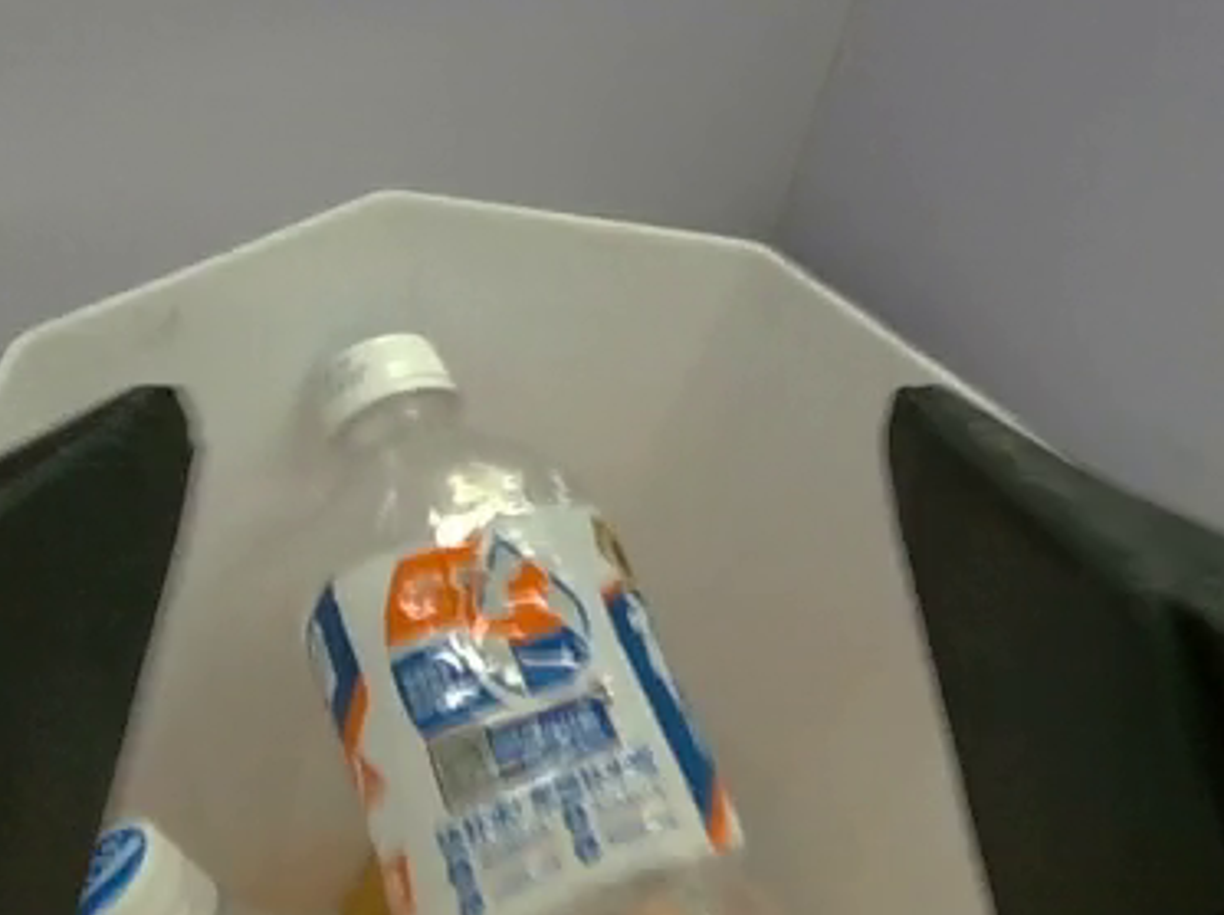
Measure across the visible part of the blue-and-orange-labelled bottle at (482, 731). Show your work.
True size ≈ 5.9 cm
Endpoints: (356, 784), (662, 657)
Apparent size = √((662 − 356)² + (784 − 657)²) = 331 px
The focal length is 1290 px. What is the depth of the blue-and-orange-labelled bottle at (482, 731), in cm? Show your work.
Distance = focal length × true size / apparent size = 1290 × 5.9 / 331 = 23.0 cm
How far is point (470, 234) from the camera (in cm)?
28.3
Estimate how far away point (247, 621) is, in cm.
28.8
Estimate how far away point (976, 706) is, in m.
0.120
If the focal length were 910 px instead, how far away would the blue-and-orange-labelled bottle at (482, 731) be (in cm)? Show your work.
Distance = focal length × true size / apparent size = 910 × 5.9 / 331 = 16.2 cm
